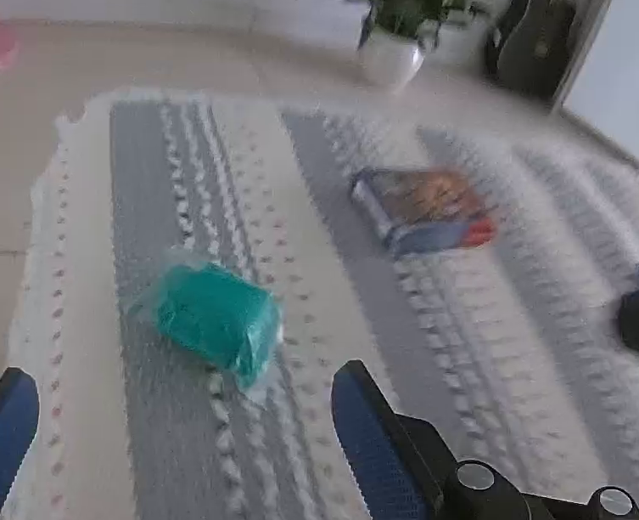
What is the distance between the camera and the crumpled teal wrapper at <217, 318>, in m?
Approximately 0.206 m.
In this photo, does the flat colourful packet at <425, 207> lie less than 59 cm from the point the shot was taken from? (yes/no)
Yes.
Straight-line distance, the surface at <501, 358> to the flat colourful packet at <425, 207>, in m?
approx 0.104 m
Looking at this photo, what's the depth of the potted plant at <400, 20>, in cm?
It's roughly 131.9 cm from the lens.
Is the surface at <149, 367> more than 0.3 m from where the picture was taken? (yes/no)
No.
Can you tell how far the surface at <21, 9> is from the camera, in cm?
Roughly 116.6 cm.
